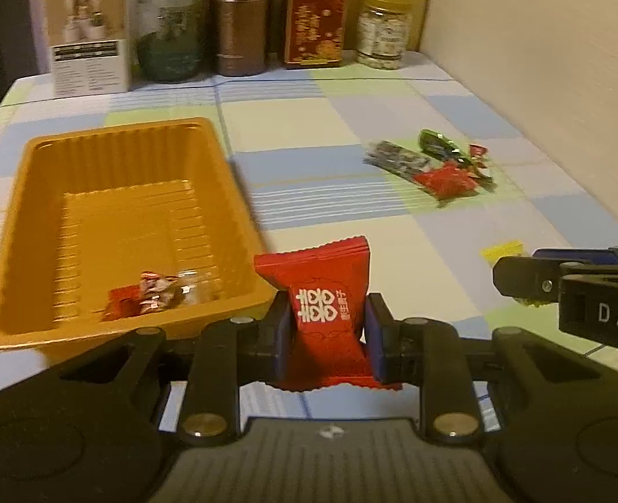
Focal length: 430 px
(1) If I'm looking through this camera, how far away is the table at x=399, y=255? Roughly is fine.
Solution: Roughly 41cm.
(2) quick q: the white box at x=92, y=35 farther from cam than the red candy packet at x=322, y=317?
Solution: Yes.
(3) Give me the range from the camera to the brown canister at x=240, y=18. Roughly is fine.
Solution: Roughly 62cm.
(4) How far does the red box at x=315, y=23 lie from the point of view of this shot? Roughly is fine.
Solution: Roughly 67cm.
